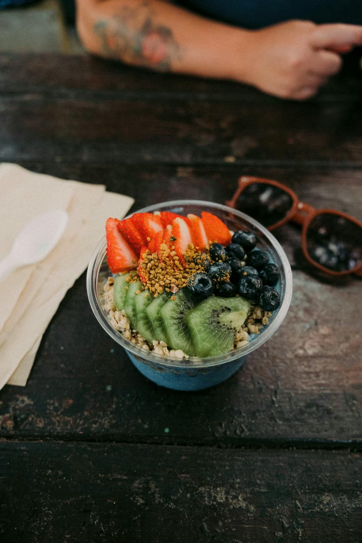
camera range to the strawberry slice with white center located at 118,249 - 26.1 cm
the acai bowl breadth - 11.4 cm
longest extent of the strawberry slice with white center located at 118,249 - 3.4 cm
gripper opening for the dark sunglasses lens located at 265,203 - 4.6 cm
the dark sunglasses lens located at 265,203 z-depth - 36.4 cm
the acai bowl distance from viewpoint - 23.6 cm
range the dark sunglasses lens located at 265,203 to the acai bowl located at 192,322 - 16.8 cm
